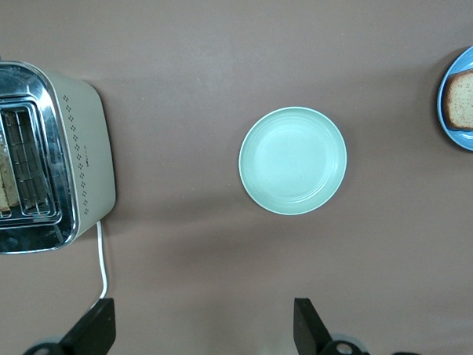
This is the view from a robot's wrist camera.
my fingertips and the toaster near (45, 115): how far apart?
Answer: 13.4 inches
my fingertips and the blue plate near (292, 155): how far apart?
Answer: 17.7 inches
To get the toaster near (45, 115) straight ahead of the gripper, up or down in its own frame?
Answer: up
